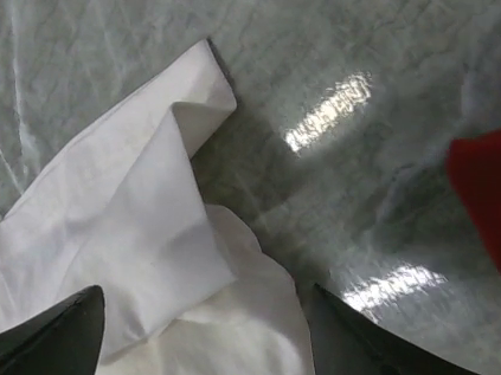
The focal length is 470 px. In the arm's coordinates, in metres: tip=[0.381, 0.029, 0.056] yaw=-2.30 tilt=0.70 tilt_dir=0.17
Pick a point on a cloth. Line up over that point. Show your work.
Cloth: at (205, 370)
Where the gripper would land: (237, 273)
Error right in the picture ≈ -0.010 m
Error up in the picture ≈ -0.045 m
Picture right, in the arm's axes = (cos(yaw), sin(yaw)) = (cos(-2.30), sin(-2.30)) = (-0.666, -0.746)
Picture up, in the arm's axes = (-sin(yaw), cos(yaw)) = (0.746, -0.666)
Move = error right × picture right + error up × picture up = -0.010 × (-0.666, -0.746) + (-0.045) × (0.746, -0.666) = (-0.027, 0.037) m
New position = tip + move = (0.381, 0.029) + (-0.027, 0.037) = (0.354, 0.066) m
Distance to move = √((-0.027)² + 0.037²) = 0.046 m
Lined up to begin with (within 0.02 m)? 0.046 ≥ 0.02, so no
